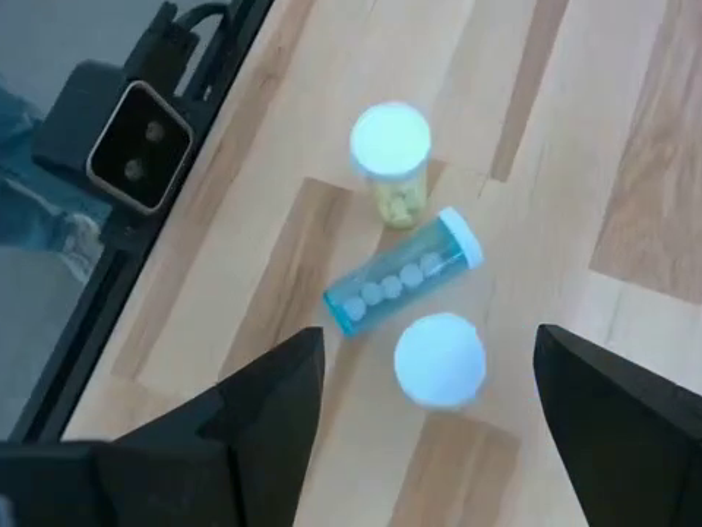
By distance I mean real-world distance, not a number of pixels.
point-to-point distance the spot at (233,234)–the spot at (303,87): 8.0 cm
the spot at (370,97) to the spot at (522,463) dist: 17.3 cm
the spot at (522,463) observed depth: 17.8 cm
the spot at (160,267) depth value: 22.2 cm
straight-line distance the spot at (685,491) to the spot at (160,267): 21.2 cm
